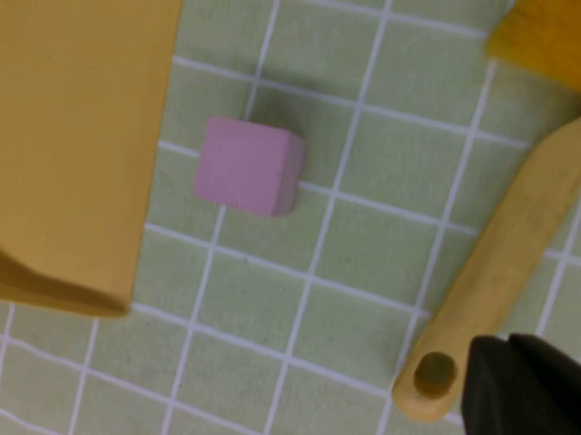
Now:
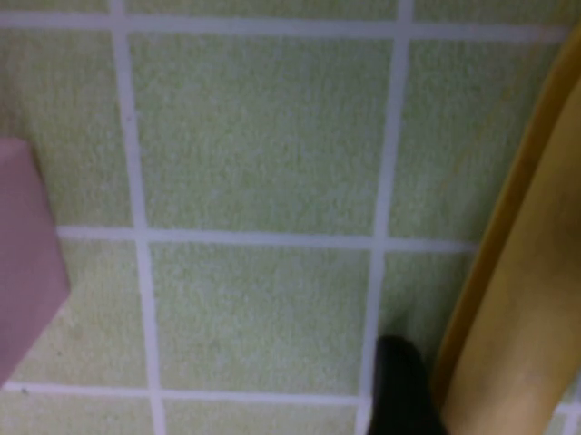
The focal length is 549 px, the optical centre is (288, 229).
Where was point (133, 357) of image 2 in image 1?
[287, 250]
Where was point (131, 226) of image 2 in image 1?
[311, 181]
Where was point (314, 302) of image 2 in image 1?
[383, 240]
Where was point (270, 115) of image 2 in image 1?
[388, 146]
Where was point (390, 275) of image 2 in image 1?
[424, 235]
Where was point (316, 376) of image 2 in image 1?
[374, 284]
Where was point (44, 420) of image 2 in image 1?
[228, 276]
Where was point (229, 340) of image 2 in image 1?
[336, 252]
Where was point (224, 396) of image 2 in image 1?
[324, 285]
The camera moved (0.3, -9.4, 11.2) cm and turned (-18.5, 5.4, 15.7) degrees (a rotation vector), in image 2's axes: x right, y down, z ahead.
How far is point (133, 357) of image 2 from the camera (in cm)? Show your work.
Match in image 1: (287, 250)
Lens distortion: small
With the camera's turn undone = (287, 250) rotated by (18.5, -5.4, -15.7) degrees = (215, 77)
Shift in y = 77 - 357 = -280 px
Pixels from centre = 77 - 229 = -152 px
Depth = (focal length × move down - pixels from centre × move ahead) / shift = (549 × (-9.4) - (-152) × 11.2) / (-280) = (-5160.6 - (-1702.4)) / (-280) = -3458.2 / (-280) = 12.4 cm
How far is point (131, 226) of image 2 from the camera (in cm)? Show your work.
Match in image 1: (311, 181)
Lens distortion: small
With the camera's turn undone = (311, 181) rotated by (18.5, -5.4, -15.7) degrees = (218, -5)
Shift in y = -5 - 226 = -231 px
Pixels from centre = -5 - 229 = -234 px
Depth = (focal length × move down - pixels from centre × move ahead) / shift = (549 × (-9.4) - (-234) × 11.2) / (-231) = (-5160.6 - (-2620.8)) / (-231) = -2539.8 / (-231) = 11.0 cm
